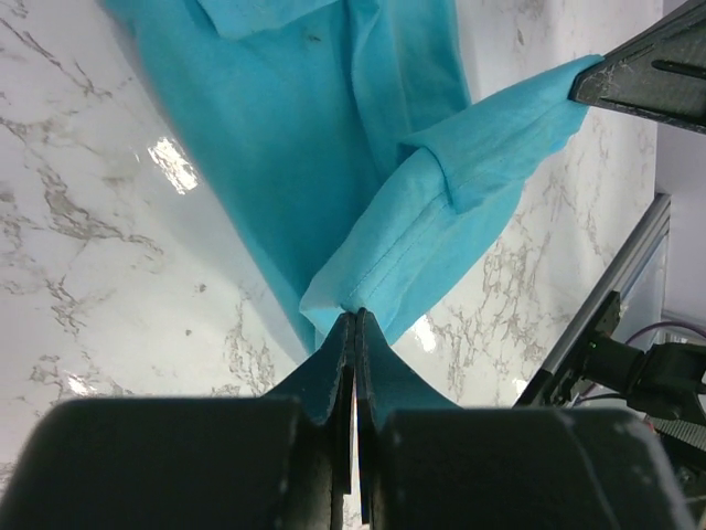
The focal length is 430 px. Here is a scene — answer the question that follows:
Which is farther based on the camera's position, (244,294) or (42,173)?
(244,294)

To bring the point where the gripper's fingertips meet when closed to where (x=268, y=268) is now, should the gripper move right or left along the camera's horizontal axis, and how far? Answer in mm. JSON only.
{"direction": "left", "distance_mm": 46}

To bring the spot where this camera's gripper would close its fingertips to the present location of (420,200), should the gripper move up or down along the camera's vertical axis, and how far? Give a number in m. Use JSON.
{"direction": "up", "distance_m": 0.046}

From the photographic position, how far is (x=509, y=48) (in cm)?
31.6

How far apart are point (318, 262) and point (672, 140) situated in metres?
0.63

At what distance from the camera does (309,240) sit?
0.752 ft

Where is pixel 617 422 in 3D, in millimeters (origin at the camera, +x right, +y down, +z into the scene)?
(19, 12, 32)

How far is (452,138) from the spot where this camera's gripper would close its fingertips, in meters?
0.09

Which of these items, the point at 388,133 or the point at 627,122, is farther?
the point at 627,122

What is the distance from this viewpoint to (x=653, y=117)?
0.21 meters

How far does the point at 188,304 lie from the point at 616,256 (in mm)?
596

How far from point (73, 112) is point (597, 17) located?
1.414ft

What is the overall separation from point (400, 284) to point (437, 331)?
0.640 ft

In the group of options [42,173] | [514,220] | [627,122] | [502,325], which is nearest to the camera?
[42,173]

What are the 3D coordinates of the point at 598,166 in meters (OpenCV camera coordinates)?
(0.264, -0.111, 0.474)

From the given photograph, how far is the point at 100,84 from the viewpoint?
16.1 cm

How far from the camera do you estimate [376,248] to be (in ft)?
0.53

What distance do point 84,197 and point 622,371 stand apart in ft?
1.93

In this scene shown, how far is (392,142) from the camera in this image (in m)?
0.24

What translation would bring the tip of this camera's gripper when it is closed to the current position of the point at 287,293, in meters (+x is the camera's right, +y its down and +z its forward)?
(-0.038, -0.004, 0.090)

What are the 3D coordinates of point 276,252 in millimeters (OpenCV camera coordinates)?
(-43, -7, 223)

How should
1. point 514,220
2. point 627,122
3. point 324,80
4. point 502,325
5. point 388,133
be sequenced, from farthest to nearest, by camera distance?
1. point 627,122
2. point 502,325
3. point 514,220
4. point 388,133
5. point 324,80

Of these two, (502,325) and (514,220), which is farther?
(502,325)

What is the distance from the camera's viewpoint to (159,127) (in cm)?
17.8

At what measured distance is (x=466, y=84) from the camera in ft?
0.89

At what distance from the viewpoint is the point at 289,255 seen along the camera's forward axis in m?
0.23
